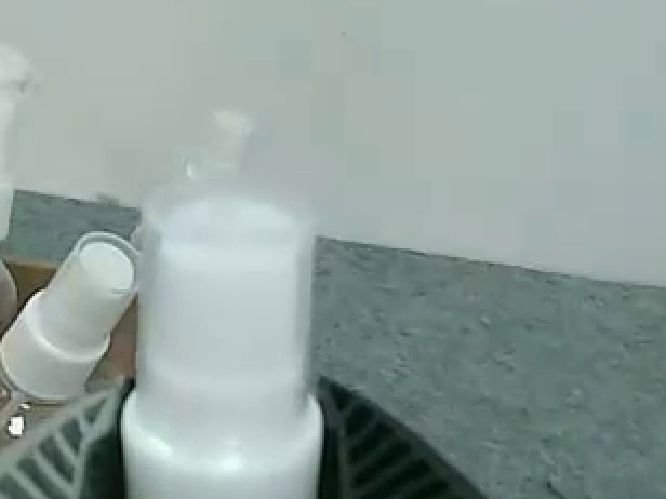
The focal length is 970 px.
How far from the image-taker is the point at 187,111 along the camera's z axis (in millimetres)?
549

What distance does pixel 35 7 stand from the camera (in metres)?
0.487

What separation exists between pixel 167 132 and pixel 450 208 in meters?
0.205

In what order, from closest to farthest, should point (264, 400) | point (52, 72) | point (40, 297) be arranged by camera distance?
point (264, 400)
point (40, 297)
point (52, 72)

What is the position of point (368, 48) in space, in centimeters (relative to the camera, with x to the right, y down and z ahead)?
(2.0, -11.5, 56.2)

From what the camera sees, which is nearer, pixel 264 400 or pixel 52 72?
pixel 264 400

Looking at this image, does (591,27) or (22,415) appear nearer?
(22,415)

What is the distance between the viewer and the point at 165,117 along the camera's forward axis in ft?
1.799

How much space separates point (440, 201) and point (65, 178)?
24.4 centimetres

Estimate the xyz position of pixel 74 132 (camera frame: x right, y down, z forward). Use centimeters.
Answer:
(-14.4, -6.5, 53.7)

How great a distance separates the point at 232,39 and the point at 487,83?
166mm

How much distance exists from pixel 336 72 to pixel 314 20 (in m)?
0.036

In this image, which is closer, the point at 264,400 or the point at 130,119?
the point at 264,400

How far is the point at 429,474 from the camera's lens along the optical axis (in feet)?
0.335

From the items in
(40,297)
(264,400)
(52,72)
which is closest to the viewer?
(264,400)

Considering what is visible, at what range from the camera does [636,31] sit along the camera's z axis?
0.613 metres

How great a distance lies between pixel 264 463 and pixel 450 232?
56.3cm

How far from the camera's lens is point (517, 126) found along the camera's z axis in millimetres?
630

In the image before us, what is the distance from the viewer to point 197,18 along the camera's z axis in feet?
1.697

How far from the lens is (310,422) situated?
0.115m

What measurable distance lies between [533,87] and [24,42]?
30.7cm

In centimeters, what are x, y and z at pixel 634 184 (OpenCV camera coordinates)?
(20.9, -4.5, 69.6)

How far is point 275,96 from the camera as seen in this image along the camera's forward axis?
0.561 metres
